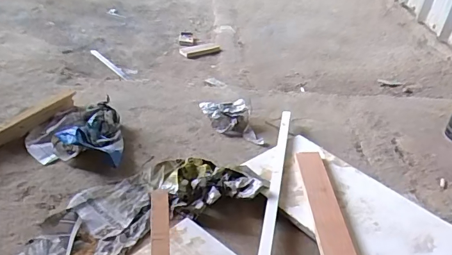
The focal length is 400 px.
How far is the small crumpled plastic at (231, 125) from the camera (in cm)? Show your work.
Edge pixels: (198, 104), (264, 144)
Physical span ≈ 19.9 cm
Apparent span = sqrt((264 - 198)^2 + (144 - 104)^2) = 77 px
Distance = focal length * physical span / apparent span = 400 * 19.9 / 77 = 103.4 cm
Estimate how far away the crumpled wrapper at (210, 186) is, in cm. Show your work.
Edge pixels: (170, 216), (267, 181)
Physical span ≈ 21.1 cm
Apparent span = sqrt((267 - 170)^2 + (216 - 181)^2) = 103 px
Distance = focal length * physical span / apparent span = 400 * 21.1 / 103 = 81.9 cm
